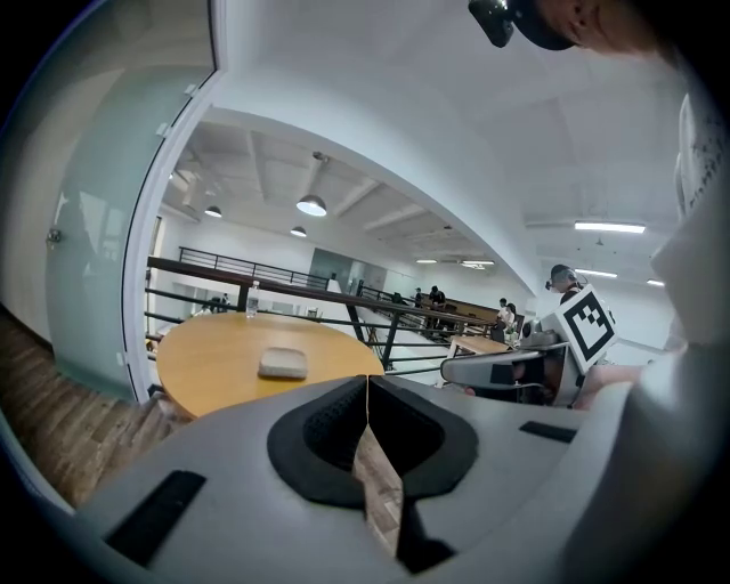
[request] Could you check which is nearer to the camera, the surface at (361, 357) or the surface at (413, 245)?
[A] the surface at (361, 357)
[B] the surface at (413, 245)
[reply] A
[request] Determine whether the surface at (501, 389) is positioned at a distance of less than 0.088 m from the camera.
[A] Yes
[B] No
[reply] B
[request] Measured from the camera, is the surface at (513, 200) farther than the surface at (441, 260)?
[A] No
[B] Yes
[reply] A
